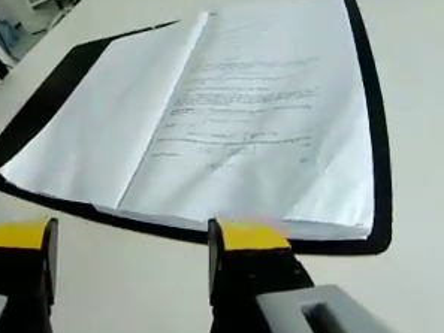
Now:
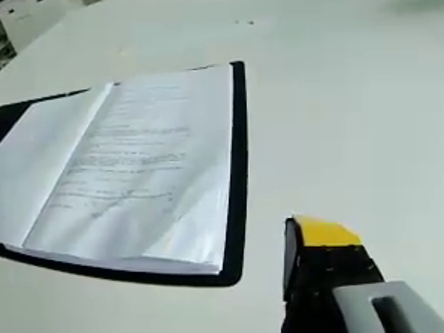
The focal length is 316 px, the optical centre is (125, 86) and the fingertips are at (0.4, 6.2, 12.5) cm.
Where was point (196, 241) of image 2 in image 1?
[348, 198]
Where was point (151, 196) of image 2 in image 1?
[282, 141]
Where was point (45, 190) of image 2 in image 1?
[143, 136]
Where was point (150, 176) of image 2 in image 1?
[275, 117]
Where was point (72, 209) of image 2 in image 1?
[181, 158]
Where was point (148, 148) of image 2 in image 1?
[267, 83]
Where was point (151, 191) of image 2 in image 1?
[281, 135]
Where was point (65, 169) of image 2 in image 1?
[166, 110]
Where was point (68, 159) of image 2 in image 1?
[168, 98]
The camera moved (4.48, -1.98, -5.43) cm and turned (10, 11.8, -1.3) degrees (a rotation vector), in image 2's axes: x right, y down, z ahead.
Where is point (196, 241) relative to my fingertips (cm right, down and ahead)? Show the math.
Match in image 1: (348, 198)
Lens distortion: too large to triangulate
Depth ≈ 20.5 cm
Right of the camera ≈ 5.2 cm
Down from the camera ≈ 11.3 cm
Offset = (right, down, depth) - fingertips = (5.2, 11.3, 20.5) - (0.4, 6.2, 12.5) = (4.8, 5.1, 8.0) cm
Between the fingers? no
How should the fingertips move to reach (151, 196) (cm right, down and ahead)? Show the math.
Match in image 1: (282, 141)
Lens distortion: too large to triangulate
Depth ≈ 26.8 cm
Right of the camera ≈ 2.4 cm
Down from the camera ≈ 9.8 cm
Offset = (right, down, depth) - fingertips = (2.4, 9.8, 26.8) - (0.4, 6.2, 12.5) = (2.0, 3.6, 14.3) cm
Between the fingers? no
